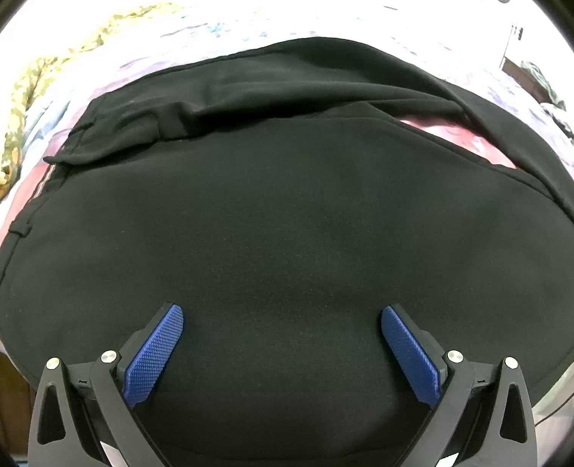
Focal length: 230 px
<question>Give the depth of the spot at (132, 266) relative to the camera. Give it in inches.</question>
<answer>Depth: 4.4 in.</answer>
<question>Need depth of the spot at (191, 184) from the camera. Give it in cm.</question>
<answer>The depth is 13.6 cm.</answer>
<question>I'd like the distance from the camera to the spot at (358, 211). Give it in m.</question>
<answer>The camera is 0.125 m from the spot at (358, 211).</answer>
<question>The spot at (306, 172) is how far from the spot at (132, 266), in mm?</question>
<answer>I get 116 mm.</answer>
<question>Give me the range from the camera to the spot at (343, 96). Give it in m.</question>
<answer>Somewhere near 0.159 m.</answer>
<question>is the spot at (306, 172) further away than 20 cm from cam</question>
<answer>No</answer>
